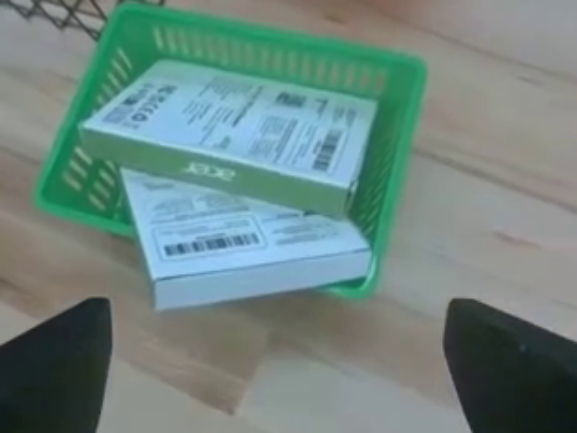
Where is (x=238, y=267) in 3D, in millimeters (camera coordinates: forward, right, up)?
(216, -18, -18)

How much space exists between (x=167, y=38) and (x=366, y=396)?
194 millimetres

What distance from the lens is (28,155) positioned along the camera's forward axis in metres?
0.327

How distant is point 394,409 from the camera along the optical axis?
0.277 metres

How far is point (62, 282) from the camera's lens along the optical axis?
30.2 cm

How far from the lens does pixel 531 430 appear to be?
0.087m

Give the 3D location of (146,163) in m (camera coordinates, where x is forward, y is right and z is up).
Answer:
(0.251, -0.060, 0.022)

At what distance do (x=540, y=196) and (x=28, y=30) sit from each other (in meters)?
0.301

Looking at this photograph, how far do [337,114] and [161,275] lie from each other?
11.6 cm

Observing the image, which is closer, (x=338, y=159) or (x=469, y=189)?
(x=338, y=159)

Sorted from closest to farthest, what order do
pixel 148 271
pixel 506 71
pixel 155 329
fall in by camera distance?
1. pixel 148 271
2. pixel 155 329
3. pixel 506 71

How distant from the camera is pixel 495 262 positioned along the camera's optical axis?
29.8 centimetres

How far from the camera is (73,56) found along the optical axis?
348 mm

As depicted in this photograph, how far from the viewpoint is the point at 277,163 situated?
0.803 ft

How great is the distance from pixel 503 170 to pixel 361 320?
10.3 centimetres

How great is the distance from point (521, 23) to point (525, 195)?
100 mm

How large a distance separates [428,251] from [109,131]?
159 millimetres

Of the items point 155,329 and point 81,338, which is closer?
point 81,338

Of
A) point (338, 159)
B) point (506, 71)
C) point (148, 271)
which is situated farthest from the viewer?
point (506, 71)

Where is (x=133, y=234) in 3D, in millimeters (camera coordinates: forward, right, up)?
(245, -64, -7)

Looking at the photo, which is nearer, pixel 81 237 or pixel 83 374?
pixel 83 374

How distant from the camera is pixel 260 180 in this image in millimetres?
241

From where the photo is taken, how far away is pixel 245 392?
28.1 centimetres
